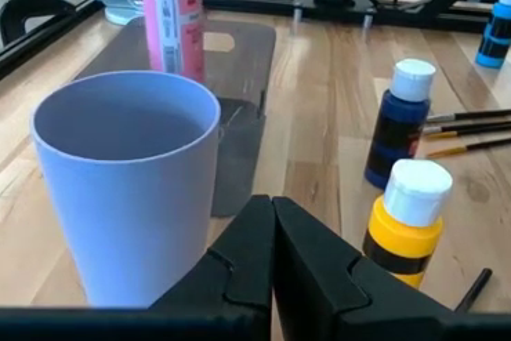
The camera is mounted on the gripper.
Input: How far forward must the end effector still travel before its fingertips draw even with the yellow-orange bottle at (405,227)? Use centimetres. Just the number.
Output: 8.7
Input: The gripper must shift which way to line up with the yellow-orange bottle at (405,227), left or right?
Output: right
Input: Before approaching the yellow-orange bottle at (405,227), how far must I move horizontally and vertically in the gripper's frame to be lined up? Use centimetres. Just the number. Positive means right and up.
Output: (7.1, -5.1)
